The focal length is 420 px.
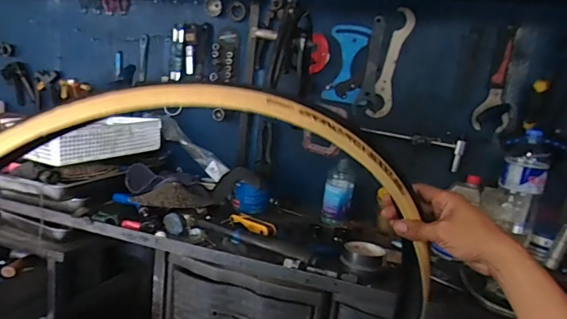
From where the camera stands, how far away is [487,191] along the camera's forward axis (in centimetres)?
107.8

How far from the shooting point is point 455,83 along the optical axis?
107.4 centimetres

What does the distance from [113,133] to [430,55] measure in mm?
817

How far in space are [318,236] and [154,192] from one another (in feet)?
1.320

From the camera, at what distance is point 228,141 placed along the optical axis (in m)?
1.226

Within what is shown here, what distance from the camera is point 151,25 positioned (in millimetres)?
1253

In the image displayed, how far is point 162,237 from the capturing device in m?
0.855

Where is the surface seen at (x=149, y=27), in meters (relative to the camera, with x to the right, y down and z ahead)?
(-0.400, -0.393, 1.256)

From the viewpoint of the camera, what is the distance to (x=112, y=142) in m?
1.041

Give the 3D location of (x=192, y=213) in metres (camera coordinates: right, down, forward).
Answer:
(-0.211, 0.125, 0.976)

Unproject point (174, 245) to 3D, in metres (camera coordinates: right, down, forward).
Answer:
(-0.220, 0.175, 0.845)

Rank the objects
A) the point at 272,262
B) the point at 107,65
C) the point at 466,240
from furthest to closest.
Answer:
the point at 107,65
the point at 272,262
the point at 466,240

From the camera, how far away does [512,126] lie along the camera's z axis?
3.391ft

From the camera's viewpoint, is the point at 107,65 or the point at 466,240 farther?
the point at 107,65

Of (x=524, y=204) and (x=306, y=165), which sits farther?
(x=306, y=165)

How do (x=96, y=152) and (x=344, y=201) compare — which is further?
(x=344, y=201)

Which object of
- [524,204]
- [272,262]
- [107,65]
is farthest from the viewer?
[107,65]

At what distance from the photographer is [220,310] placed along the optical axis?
0.850 metres

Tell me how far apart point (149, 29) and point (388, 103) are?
0.731 meters

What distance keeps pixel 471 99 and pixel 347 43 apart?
1.119ft

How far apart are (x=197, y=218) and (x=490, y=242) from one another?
2.188 feet

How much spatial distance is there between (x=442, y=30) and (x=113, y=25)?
947 mm

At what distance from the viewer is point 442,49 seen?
1.068 m
